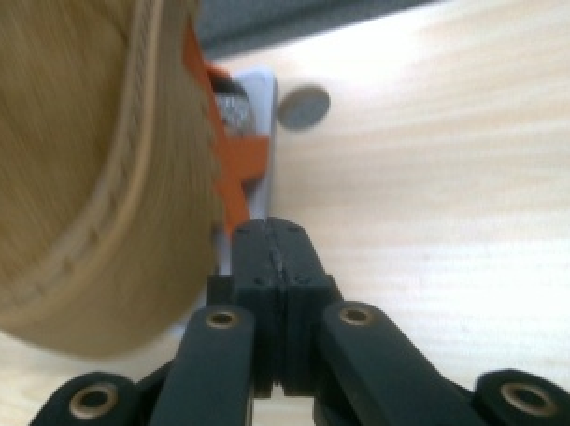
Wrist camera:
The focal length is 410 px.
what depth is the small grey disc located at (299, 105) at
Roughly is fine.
Depth: 14 inches.
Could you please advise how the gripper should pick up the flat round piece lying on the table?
Lower the closed fingertips slightly open around its edges and pinch it gently, as it lies flat on the table.
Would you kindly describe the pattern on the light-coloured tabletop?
Pale wood grain
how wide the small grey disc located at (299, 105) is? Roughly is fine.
That'd be about 2 inches.
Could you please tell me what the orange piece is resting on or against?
The orange piece is on a pale grey, flat-looking object.
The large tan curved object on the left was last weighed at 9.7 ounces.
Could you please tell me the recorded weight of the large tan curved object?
9.7 ounces
